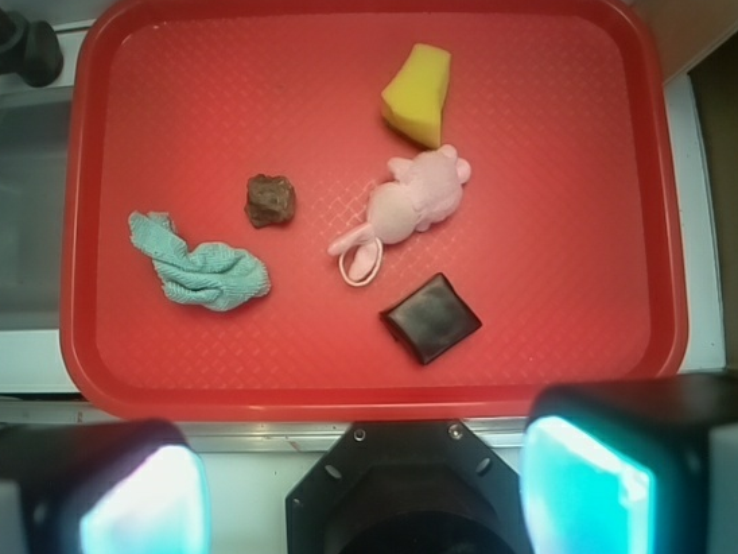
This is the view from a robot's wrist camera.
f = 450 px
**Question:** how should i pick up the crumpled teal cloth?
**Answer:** pinch a raised fold of the fabric and lift it gently.

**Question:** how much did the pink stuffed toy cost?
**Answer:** i can't tell its price from a photo.

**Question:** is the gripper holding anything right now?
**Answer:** no, there's nothing between its fingers.

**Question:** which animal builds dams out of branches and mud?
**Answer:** beavers build dams out of branches and mud.

**Question:** what depth is the pink plush toy at 414,198 at
(Unit: inches) Number only.
**Answer:** 10.3

